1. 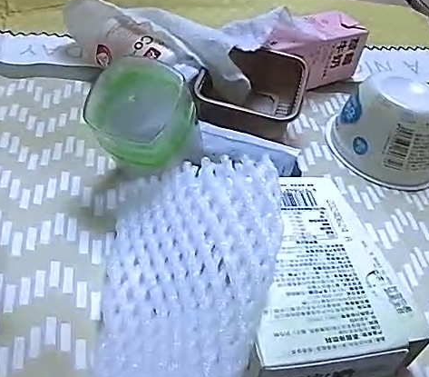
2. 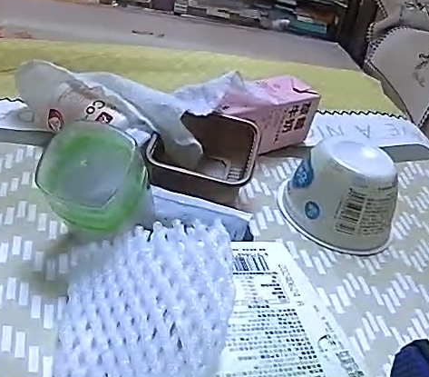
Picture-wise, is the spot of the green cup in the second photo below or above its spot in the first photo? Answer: Below
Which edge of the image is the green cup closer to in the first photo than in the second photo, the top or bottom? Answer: Top
